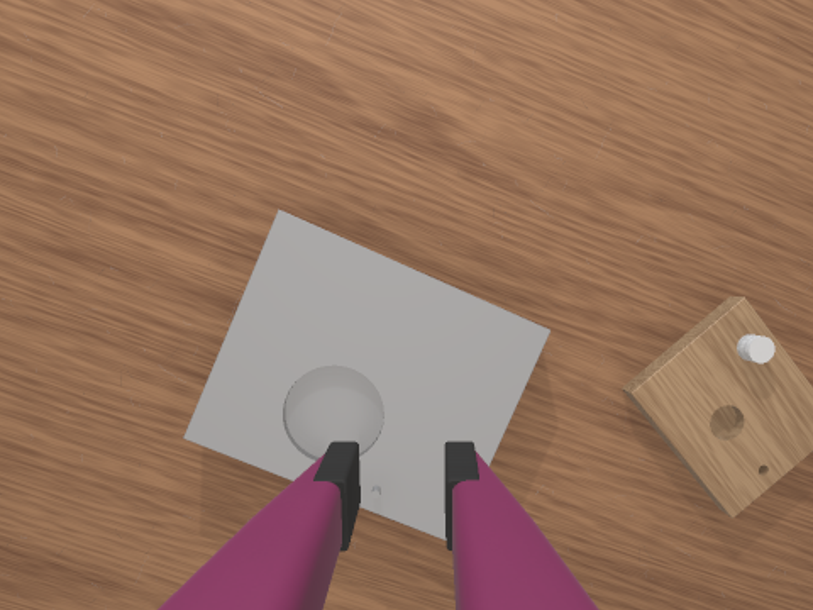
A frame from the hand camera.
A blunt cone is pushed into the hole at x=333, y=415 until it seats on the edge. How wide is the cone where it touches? 2.2 inches.
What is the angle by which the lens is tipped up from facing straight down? 3°.
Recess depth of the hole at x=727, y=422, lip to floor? 0.3 inches.
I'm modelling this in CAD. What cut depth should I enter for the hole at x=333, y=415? 0.2 inches.
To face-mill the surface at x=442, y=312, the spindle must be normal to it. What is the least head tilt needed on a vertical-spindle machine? 0°.
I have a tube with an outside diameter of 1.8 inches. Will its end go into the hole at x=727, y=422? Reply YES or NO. NO.
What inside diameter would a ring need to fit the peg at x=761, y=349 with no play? 0.6 inches.
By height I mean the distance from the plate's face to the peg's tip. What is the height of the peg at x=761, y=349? 0.4 inches.
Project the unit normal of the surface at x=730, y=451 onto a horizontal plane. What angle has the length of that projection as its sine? 0°.
